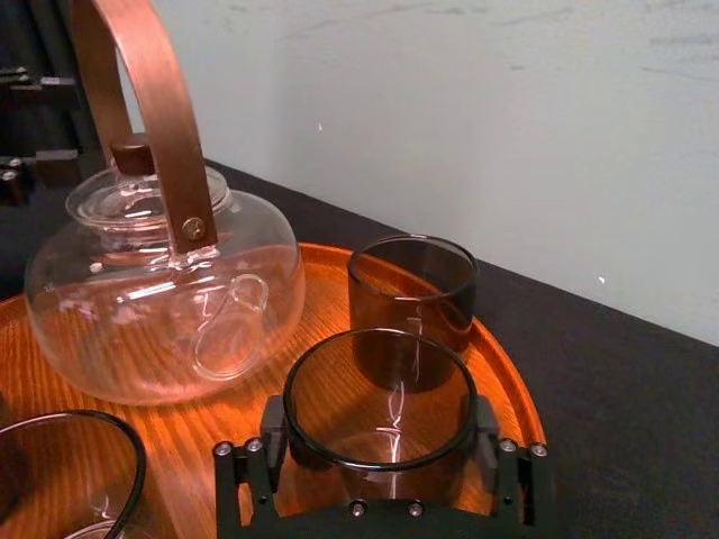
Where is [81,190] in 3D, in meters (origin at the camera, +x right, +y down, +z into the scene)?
(-0.145, -0.045, 0.227)

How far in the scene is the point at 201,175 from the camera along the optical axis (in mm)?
184

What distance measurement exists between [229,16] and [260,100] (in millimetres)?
97

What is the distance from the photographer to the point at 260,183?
0.548 meters

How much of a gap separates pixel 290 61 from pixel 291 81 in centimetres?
1.9

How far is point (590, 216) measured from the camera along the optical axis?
29.5 centimetres

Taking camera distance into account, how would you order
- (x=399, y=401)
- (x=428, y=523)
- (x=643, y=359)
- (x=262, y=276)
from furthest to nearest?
(x=643, y=359)
(x=262, y=276)
(x=399, y=401)
(x=428, y=523)

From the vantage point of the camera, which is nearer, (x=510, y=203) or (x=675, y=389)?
(x=675, y=389)

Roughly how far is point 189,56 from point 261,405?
54.2 cm

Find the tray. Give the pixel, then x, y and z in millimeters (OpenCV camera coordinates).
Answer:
[501,377], at (72, 52, 228)

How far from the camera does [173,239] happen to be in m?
0.189

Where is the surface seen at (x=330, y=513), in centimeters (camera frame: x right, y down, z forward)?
(-0.8, 6.5, 12.0)

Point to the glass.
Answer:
[380,445]

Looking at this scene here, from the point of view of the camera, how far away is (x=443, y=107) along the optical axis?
0.345 metres

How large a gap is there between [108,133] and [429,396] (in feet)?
0.781

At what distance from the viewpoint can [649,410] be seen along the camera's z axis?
21.9 cm

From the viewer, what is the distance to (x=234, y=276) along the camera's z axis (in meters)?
0.211

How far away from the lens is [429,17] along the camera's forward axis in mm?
325

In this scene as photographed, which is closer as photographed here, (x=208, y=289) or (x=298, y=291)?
(x=208, y=289)
